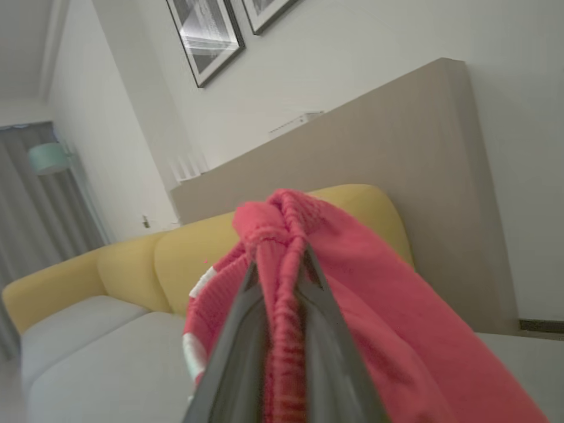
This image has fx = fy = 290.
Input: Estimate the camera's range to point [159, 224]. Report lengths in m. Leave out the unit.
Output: 1.915
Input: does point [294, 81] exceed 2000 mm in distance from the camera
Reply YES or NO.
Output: NO
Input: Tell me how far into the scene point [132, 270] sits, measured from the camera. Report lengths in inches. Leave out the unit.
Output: 62.2
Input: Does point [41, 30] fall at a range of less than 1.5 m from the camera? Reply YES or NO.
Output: NO
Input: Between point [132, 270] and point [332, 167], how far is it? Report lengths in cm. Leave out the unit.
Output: 128.5
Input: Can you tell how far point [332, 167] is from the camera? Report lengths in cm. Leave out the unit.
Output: 91.4
